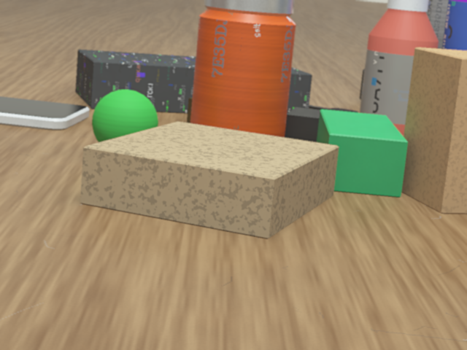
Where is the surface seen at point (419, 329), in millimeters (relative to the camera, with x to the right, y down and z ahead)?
(65, 54, 353)

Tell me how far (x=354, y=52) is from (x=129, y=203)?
1187mm

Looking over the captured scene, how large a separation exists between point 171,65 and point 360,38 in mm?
1256

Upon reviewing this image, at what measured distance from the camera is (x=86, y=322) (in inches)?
13.00

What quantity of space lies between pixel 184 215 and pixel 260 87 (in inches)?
7.17

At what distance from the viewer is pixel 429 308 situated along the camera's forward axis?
37.6cm

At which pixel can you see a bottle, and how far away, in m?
(395, 58), 0.736 m

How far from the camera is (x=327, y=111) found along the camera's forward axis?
642mm

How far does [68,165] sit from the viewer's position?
22.33 inches

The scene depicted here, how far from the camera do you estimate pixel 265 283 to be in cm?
38.9

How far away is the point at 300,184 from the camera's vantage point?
1.592 feet

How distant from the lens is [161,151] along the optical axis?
1.582 ft

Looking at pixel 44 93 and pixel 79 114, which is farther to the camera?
pixel 44 93

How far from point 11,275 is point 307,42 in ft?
4.602

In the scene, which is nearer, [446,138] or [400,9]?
[446,138]

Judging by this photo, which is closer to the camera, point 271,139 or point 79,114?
point 271,139

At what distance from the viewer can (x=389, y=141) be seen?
55.6 cm

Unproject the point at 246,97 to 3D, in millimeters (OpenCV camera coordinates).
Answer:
(8, -48, 626)

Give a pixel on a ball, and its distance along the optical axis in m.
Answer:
(122, 115), 0.588 m
